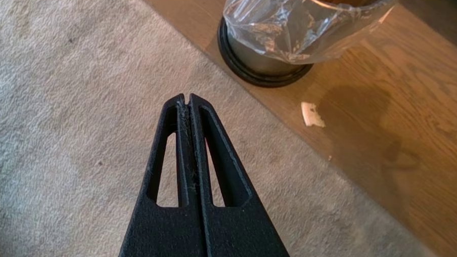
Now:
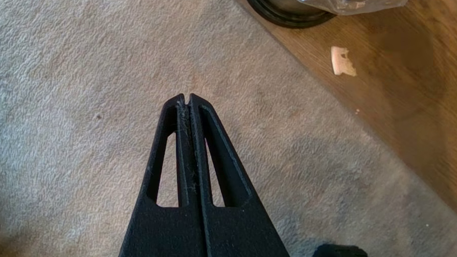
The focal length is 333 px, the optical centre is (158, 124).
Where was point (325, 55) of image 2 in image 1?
[296, 109]
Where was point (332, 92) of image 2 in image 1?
[306, 141]
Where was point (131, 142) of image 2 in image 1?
[129, 187]
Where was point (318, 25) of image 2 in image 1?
[288, 84]
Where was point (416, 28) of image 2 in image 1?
[370, 87]
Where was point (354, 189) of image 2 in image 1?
[336, 230]
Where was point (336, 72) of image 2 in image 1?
[307, 123]
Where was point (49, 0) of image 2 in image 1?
[61, 64]
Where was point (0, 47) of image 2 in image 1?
[17, 103]
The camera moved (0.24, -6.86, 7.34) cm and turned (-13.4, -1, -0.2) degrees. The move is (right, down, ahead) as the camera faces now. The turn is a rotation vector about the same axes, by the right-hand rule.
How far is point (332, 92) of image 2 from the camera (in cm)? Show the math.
Match in image 1: (306, 141)
Lens distortion: small
Corrected for the turn = (306, 141) rotated by (13.4, 1, 0.2) degrees = (315, 63)
Shift in y = 63 - 92 = -29 px
Pixels from centre = 63 - 124 = -61 px
Depth = (focal length · move down - pixels from centre · move ahead) / shift = (333 · (-6.86) - (-61) · 7.34) / (-29) = (-2284.38 - (-447.74)) / (-29) = -1836.64 / (-29) = 63.3 cm
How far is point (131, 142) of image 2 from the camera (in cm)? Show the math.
Match in image 1: (129, 187)
Lens distortion: small
Corrected for the turn = (129, 187) rotated by (13.4, 1, 0.2) degrees = (135, 108)
Shift in y = 108 - 142 = -34 px
Pixels from centre = 108 - 124 = -16 px
Depth = (focal length · move down - pixels from centre · move ahead) / shift = (333 · (-6.86) - (-16) · 7.34) / (-34) = (-2284.38 - (-117.44)) / (-34) = -2166.94 / (-34) = 63.7 cm
